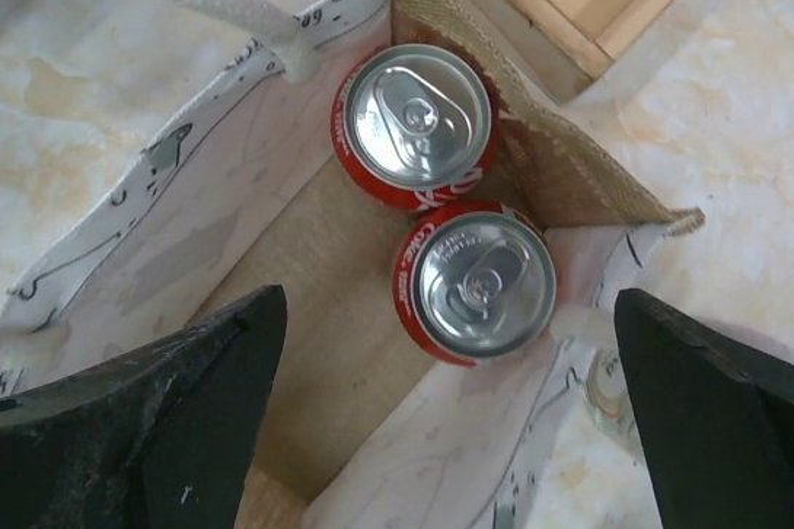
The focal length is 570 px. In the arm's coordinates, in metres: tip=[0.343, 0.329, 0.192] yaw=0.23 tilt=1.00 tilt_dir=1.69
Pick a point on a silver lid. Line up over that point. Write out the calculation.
Silver lid: pixel (418, 110)
Where the gripper would land: (426, 287)
Error right in the picture ≈ -0.005 m
Error up in the picture ≈ 0.064 m
Picture right, in the arm's axes = (cos(yaw), sin(yaw)) = (cos(0.23), sin(0.23)) = (0.974, 0.228)
Picture up, in the arm's axes = (-sin(yaw), cos(yaw)) = (-0.228, 0.974)
Move = error right × picture right + error up × picture up = -0.005 × (0.974, 0.228) + 0.064 × (-0.228, 0.974) = (-0.019, 0.061) m
Target = tip + move = (0.343, 0.329) + (-0.019, 0.061) = (0.324, 0.390) m
Length of the move = √((-0.019)² + 0.061²) = 0.064 m
Lined up before the move (within 0.02 m)? 0.064 ≥ 0.02, so no
